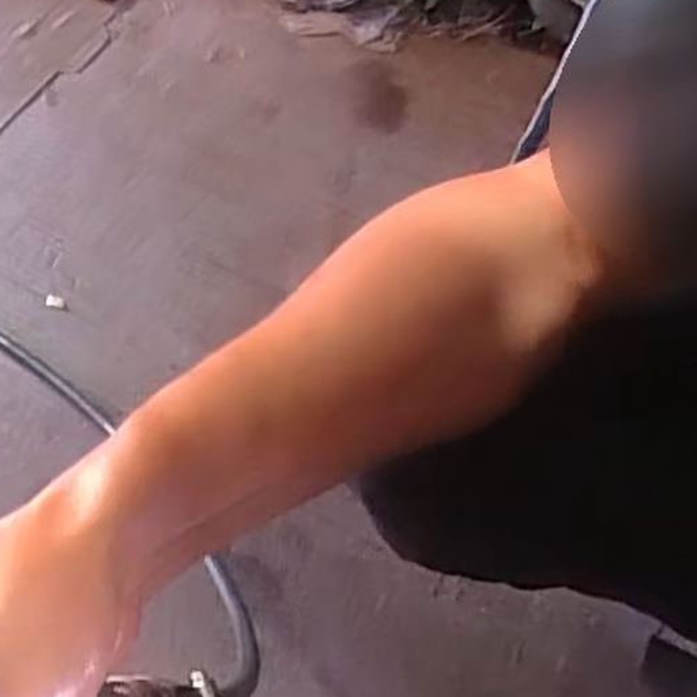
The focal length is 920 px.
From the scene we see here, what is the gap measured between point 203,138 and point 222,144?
0.075 ft

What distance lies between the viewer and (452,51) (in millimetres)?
1005

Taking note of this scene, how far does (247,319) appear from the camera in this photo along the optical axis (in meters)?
0.900

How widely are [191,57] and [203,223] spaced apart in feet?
0.678

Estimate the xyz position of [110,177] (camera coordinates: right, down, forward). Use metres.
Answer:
(-0.245, -0.177, 0.913)

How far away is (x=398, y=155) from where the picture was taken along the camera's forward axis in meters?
0.967

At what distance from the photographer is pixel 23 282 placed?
0.849 m

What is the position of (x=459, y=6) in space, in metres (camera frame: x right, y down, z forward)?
(0.121, -0.383, 1.026)

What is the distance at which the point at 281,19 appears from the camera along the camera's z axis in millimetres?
988

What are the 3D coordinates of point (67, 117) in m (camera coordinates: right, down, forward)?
(-0.298, -0.245, 0.930)

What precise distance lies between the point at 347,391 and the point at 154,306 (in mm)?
566

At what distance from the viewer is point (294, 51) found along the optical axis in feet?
3.208

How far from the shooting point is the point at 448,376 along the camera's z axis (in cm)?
37.5

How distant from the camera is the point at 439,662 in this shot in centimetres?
78.1

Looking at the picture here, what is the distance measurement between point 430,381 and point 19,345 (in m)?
0.568

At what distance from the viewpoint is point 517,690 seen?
0.780 meters
